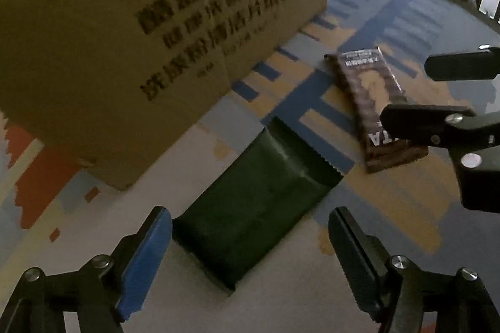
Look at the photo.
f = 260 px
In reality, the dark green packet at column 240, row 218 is 4.6 cm wide.
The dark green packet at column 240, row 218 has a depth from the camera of 12.8 cm.
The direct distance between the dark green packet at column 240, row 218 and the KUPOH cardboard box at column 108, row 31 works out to 10.6 cm.
